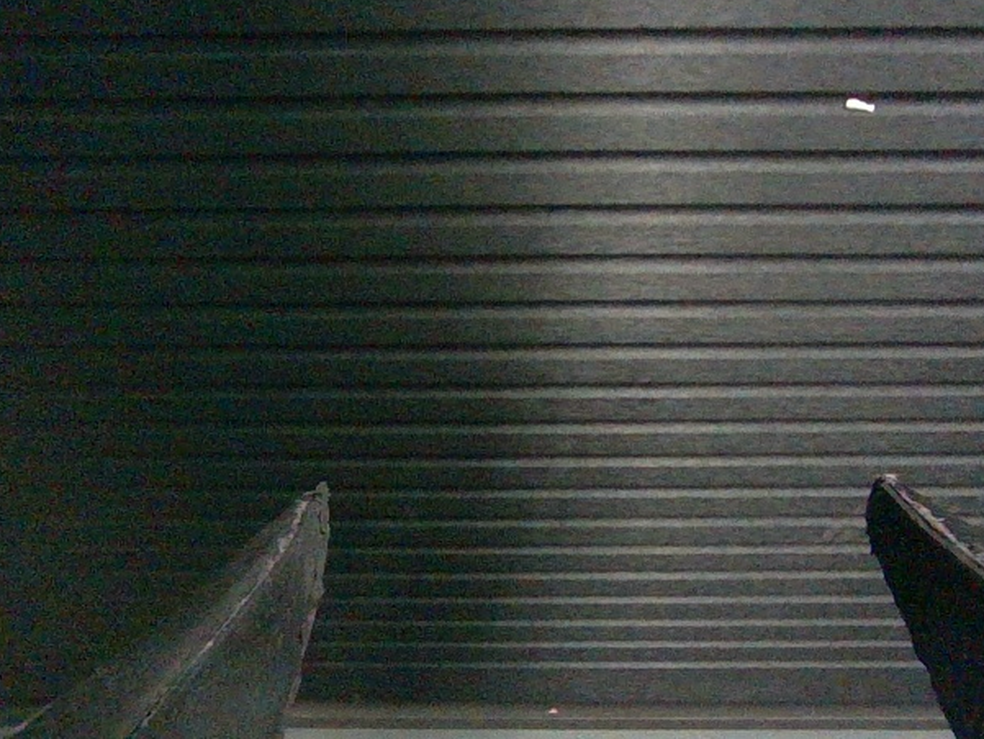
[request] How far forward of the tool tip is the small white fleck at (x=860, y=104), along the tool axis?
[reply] Approx. 20.4 cm.
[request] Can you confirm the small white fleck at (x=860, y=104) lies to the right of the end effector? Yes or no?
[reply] yes
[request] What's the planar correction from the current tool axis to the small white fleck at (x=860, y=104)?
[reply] 11.9 cm right and 2.7 cm up.
